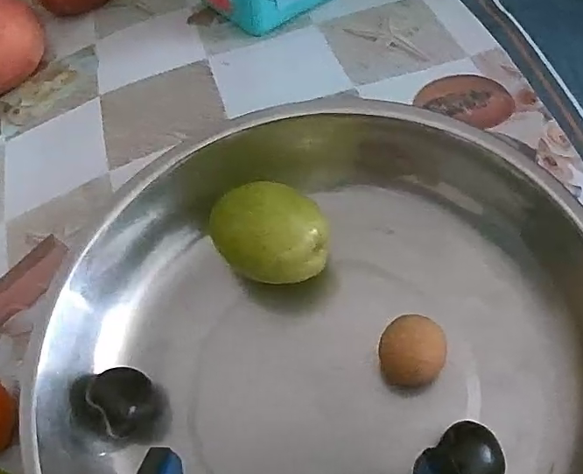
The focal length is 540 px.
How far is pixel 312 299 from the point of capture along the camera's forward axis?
0.223m

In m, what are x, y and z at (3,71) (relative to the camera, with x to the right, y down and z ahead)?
(-0.185, -0.114, 0.303)

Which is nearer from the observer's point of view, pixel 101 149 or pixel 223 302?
pixel 223 302

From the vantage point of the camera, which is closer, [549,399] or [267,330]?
[549,399]

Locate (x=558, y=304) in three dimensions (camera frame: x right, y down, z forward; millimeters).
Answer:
(106, 24, 194)

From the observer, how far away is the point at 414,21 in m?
0.296

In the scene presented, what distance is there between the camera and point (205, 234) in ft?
0.784

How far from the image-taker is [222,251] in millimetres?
215

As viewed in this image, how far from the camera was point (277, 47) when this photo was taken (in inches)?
11.84

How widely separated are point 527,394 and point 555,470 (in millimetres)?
32

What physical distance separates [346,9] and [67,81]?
18.0 centimetres

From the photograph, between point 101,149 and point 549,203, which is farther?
point 101,149

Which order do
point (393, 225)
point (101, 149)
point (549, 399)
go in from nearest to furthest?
1. point (549, 399)
2. point (393, 225)
3. point (101, 149)

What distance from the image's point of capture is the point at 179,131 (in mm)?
278

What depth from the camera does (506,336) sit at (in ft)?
0.658

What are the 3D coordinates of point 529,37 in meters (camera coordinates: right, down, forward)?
(0.138, -0.123, 0.281)

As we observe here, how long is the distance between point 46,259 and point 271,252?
0.128m

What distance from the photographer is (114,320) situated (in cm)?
22.1

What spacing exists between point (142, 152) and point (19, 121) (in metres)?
0.105

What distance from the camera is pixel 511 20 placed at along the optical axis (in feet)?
0.957

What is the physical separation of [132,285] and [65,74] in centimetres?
18.0

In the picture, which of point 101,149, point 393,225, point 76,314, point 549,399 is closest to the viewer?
point 549,399

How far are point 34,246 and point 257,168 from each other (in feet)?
0.412
